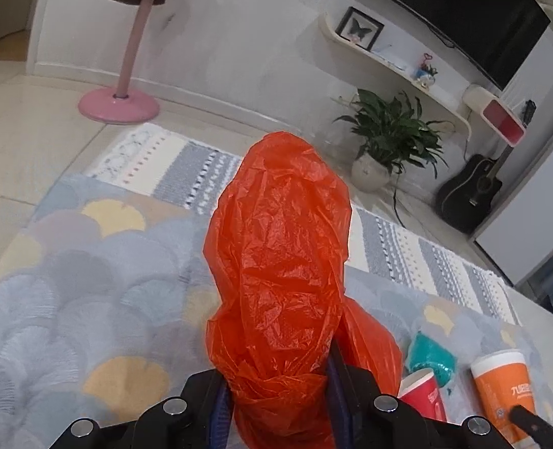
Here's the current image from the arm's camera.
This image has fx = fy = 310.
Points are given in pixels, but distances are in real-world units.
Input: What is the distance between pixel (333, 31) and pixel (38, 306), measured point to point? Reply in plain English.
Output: Just about 144.2 cm.
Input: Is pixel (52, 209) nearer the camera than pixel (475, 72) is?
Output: yep
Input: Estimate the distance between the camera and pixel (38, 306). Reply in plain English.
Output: 15.2 cm.
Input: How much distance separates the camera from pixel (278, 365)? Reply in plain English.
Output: It's 9.2 cm away.
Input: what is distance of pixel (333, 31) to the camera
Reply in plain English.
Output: Roughly 119.2 cm.
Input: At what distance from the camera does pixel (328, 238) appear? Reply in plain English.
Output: It's 12.3 cm away.
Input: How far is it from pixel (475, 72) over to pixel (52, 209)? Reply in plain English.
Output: About 188.6 cm.
